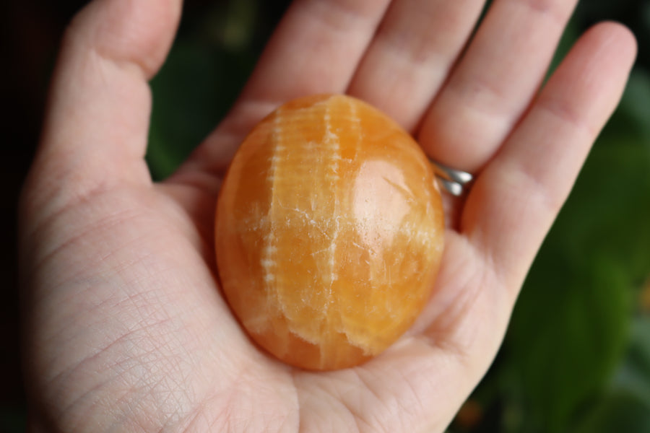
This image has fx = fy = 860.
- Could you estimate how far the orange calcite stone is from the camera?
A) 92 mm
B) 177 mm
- B
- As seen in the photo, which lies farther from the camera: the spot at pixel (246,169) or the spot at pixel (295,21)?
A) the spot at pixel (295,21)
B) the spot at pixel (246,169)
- A
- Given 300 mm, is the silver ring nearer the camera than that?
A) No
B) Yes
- B
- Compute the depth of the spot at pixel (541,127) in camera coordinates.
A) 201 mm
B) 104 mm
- A
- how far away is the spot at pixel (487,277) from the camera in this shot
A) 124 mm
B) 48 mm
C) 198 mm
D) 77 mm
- C
